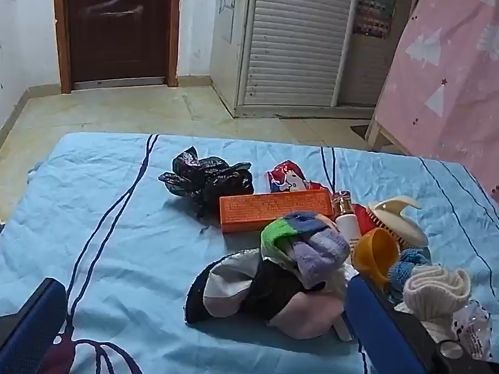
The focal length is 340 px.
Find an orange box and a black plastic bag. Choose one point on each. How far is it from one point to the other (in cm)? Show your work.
Orange box: at (251, 212), depth ≈ 26.3 cm
Black plastic bag: at (206, 180), depth ≈ 28.5 cm
Difference across the image ≈ 4.4 cm
Depth difference = 28.5 − 26.3 = 2.2 cm
Straight-line distance = √(difference across the image² + depth difference²) = √(4.4² + 2.2²) = 4.9 cm
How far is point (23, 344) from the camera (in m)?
0.07
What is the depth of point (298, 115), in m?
2.24
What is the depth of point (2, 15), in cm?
163.9
